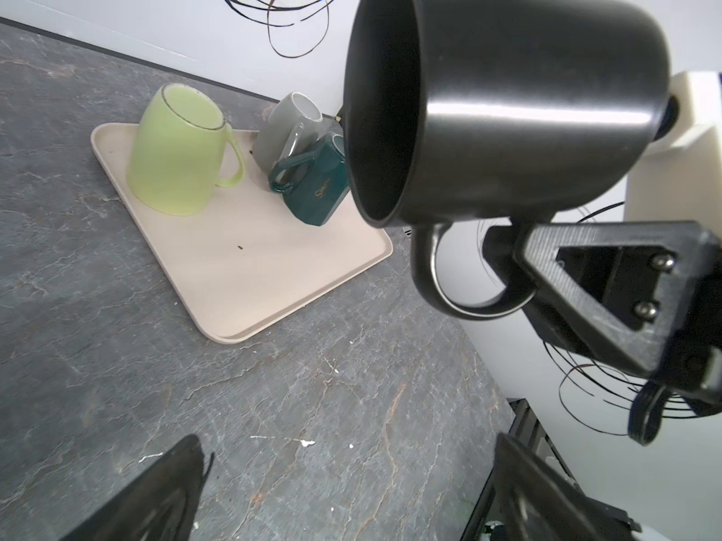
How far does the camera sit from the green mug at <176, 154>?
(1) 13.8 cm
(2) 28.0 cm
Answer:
(2)
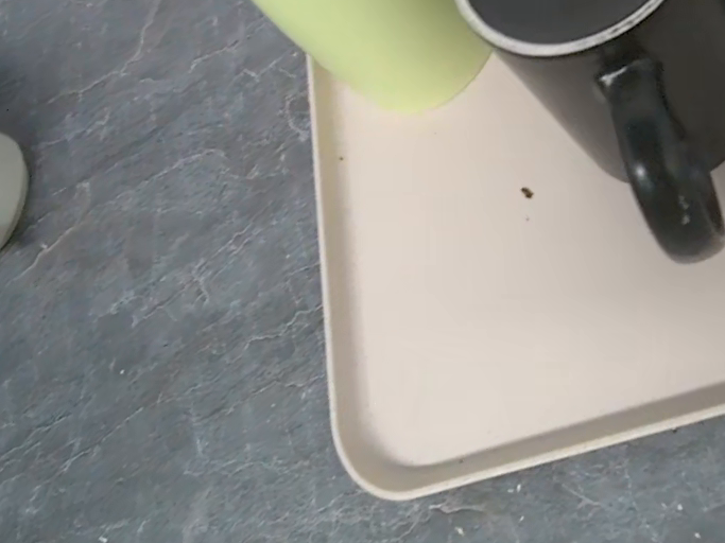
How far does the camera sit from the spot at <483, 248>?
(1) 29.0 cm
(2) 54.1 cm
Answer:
(1)
